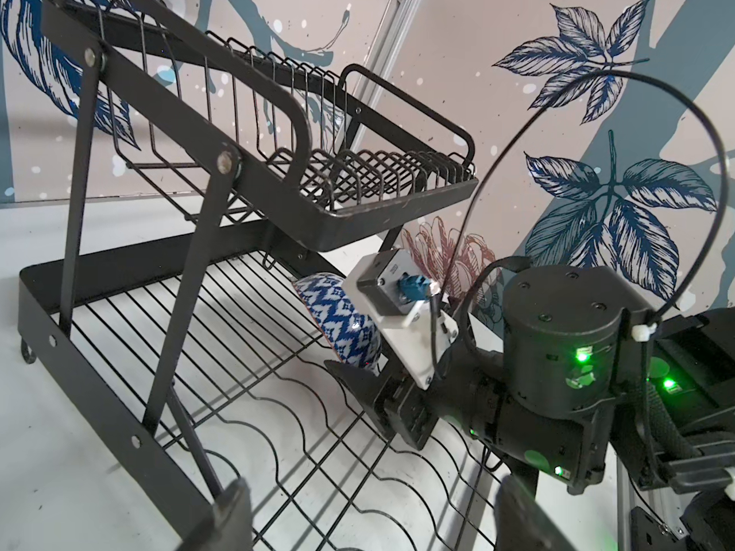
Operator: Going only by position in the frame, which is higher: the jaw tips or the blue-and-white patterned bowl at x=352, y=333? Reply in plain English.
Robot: The blue-and-white patterned bowl at x=352, y=333 is higher in the frame.
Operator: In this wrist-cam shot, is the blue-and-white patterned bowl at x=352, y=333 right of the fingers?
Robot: No.
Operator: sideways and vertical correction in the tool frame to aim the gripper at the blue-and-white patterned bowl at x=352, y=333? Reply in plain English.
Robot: The gripper should go 15 mm to the left and 103 mm down.
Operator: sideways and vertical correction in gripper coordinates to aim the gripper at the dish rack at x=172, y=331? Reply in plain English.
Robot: The in-plane displacement from the gripper axis to the dish rack at x=172, y=331 amounts to 104 mm to the left and 30 mm down.
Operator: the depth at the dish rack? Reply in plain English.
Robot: The camera is 204 mm from the dish rack.
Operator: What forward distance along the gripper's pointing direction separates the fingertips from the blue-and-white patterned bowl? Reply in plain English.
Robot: Around 208 mm to go.
